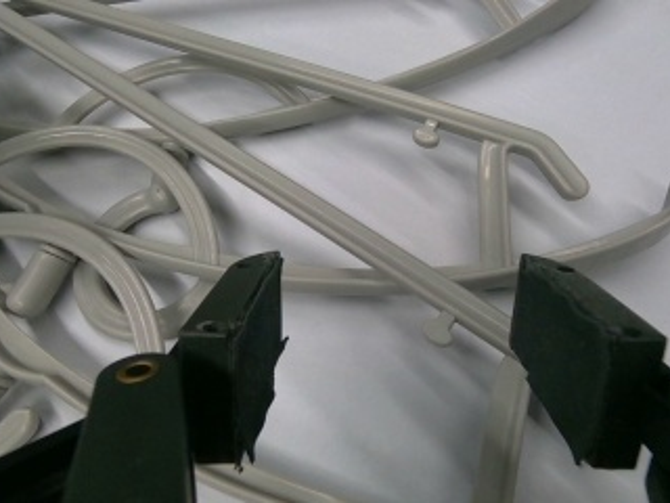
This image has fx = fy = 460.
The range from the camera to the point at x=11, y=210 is 0.188 meters.
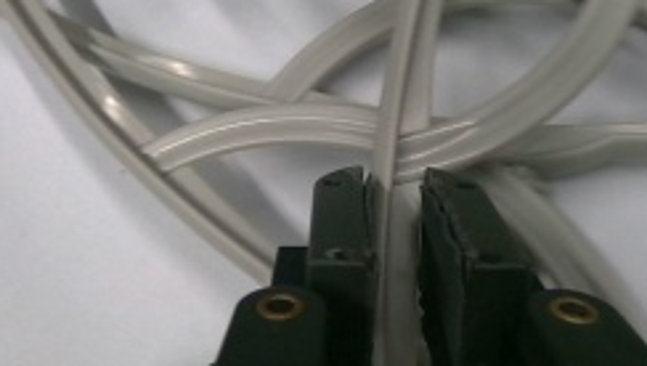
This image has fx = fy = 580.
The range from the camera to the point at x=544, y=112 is 0.094 meters.
